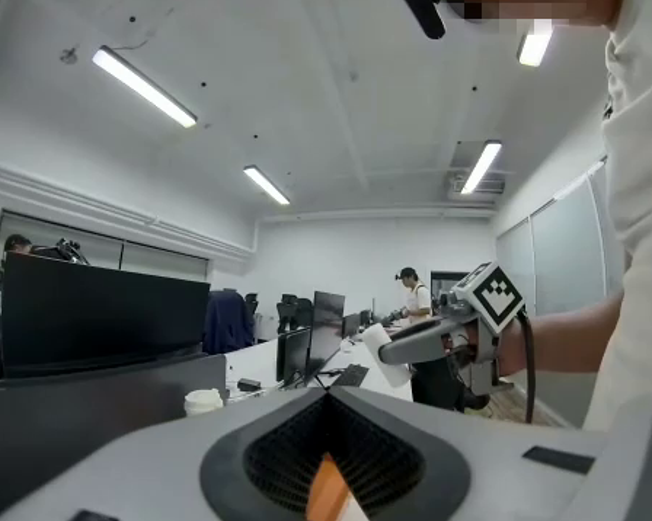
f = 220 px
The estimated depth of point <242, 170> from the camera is 391 cm.
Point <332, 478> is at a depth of 36 cm.
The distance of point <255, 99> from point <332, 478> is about 334 cm.
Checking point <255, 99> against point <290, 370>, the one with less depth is point <290, 370>.
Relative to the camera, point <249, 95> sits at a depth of 230 cm.
